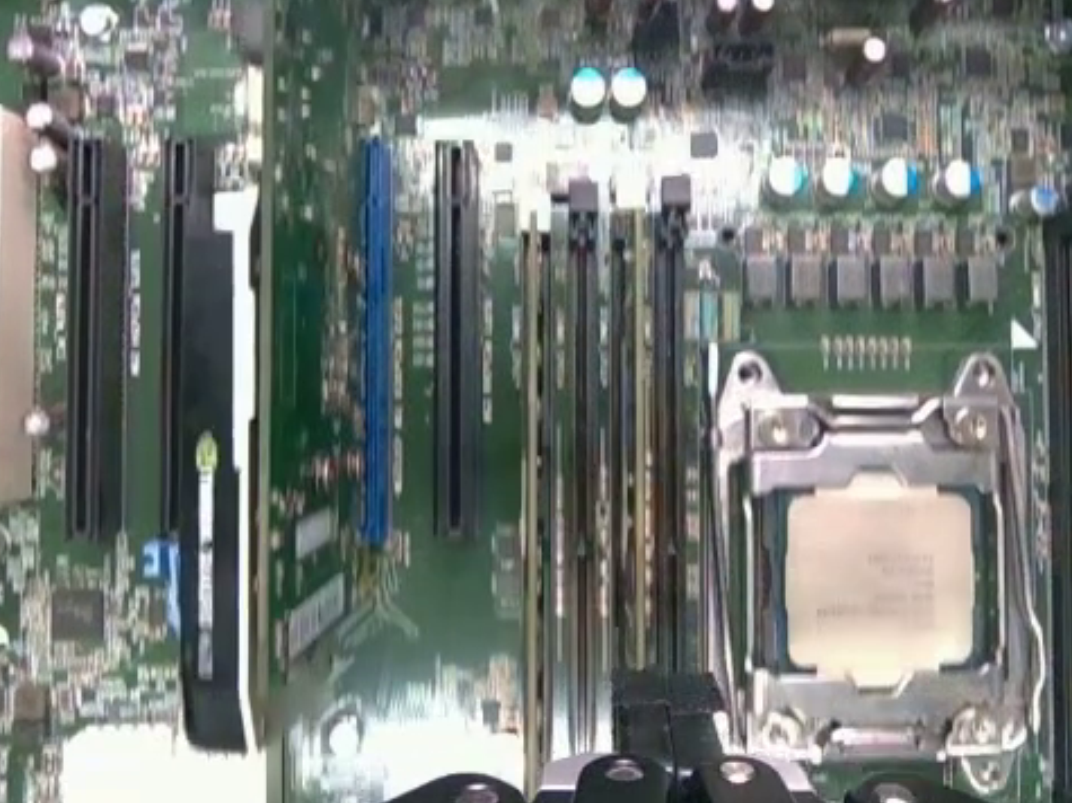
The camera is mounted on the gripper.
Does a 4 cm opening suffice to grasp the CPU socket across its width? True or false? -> false
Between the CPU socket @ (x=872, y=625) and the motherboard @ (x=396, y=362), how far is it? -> 12.4 cm
